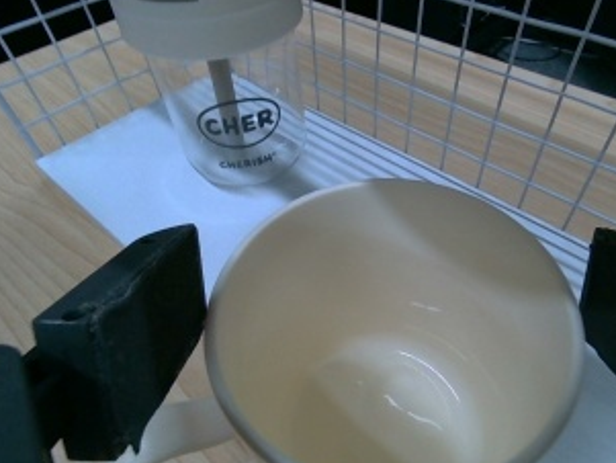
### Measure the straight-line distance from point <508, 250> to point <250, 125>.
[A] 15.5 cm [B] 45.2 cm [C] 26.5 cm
A

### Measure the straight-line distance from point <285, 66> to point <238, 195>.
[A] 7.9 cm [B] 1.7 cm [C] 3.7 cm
A

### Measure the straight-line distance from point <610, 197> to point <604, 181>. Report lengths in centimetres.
1.5 cm.

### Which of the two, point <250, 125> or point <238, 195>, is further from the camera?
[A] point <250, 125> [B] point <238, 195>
B

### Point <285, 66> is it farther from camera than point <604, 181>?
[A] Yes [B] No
B

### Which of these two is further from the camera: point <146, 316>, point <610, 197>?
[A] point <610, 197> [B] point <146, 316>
A

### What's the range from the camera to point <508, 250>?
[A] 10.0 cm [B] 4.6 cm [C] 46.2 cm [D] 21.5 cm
A

